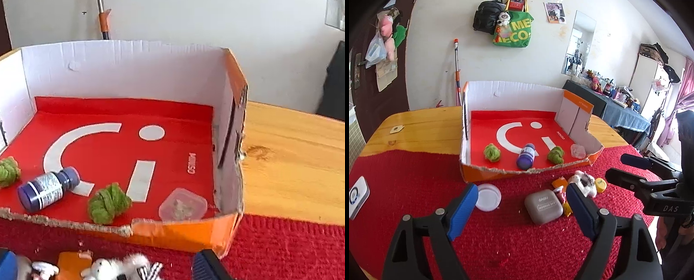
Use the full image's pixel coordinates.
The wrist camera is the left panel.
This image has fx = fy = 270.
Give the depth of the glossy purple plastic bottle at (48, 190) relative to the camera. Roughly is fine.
0.23 metres
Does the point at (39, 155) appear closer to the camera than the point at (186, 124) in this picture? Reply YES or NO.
YES
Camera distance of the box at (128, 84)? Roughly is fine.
0.38 metres
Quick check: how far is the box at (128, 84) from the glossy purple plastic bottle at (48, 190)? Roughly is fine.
0.21 metres
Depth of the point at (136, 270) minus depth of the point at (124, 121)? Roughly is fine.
-0.21 metres
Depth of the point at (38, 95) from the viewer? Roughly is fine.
0.39 metres
